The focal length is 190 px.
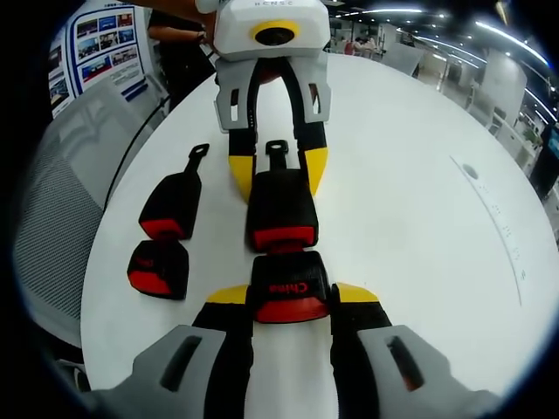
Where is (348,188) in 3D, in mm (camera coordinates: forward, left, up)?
(185, -66, 20)

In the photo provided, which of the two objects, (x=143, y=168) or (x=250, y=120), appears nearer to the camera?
(x=250, y=120)

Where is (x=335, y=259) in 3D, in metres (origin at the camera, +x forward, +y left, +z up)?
(0.139, -0.040, -0.042)

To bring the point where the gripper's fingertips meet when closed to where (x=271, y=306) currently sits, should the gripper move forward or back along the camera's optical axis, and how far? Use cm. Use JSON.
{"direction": "back", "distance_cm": 2.6}

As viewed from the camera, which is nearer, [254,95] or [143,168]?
[254,95]

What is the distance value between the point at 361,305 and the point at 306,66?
0.559 feet

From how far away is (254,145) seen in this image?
0.489 ft

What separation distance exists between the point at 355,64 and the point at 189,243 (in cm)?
114.4

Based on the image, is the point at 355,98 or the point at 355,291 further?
the point at 355,98

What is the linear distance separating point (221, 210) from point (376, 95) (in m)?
0.484

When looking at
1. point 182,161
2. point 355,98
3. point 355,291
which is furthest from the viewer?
point 355,98

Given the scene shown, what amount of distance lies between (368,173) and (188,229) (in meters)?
0.199

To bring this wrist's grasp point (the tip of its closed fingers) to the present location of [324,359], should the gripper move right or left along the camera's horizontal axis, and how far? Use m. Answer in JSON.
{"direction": "right", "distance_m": 0.023}

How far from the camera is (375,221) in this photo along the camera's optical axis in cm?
15.9

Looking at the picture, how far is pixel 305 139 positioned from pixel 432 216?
16.1 cm

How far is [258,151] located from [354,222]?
14.8cm

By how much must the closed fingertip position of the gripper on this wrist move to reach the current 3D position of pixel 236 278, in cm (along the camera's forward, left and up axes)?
(0.8, 4.2, 0.6)

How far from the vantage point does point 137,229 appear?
0.539 ft

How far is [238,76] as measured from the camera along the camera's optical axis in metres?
0.116

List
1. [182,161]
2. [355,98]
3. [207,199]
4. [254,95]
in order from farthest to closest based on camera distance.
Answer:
[355,98] > [182,161] > [207,199] > [254,95]

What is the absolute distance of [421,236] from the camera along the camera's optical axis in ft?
0.471

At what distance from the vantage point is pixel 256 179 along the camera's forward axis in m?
0.165

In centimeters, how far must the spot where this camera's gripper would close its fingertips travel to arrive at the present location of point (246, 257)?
4.5

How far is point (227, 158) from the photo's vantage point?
0.226m

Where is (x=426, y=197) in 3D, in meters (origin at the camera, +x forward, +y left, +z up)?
(0.172, -0.168, 0.011)

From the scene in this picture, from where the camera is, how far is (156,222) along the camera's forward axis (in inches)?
5.27

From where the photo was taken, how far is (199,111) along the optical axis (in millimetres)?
355
